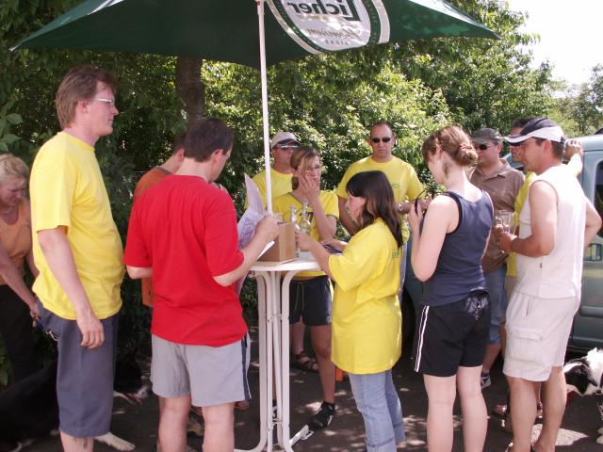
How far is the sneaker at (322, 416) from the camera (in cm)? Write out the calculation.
Edge pixels: (334, 403), (314, 431)
Real size parallel to the image plane ≈ 20.9 cm
Size in pixels = √((334 - 314)² + (431 - 403)²) = 34 px
Focal length ≈ 610 px
Depth = focal length × real size / size in pixels = 610 × 20.9 / 34 = 375.0 cm
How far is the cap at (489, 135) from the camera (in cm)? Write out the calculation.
Edge pixels: (471, 135), (501, 135)
Real size parallel to the image plane ≈ 20.1 cm
Size in pixels = 501 - 471 = 30 px
Depth = focal length × real size / size in pixels = 610 × 20.1 / 30 = 408.7 cm
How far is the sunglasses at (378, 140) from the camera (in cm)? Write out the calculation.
Edge pixels: (371, 140), (391, 139)
Real size parallel to the image plane ≈ 13.6 cm
Size in pixels = √((391 - 371)² + (140 - 139)²) = 20 px
Depth = focal length × real size / size in pixels = 610 × 13.6 / 20 = 414.8 cm
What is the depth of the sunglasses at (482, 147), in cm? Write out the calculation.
Edge pixels: (474, 146), (489, 146)
Real size parallel to the image plane ≈ 9.6 cm
Size in pixels = 489 - 474 = 15 px
Depth = focal length × real size / size in pixels = 610 × 9.6 / 15 = 390.4 cm
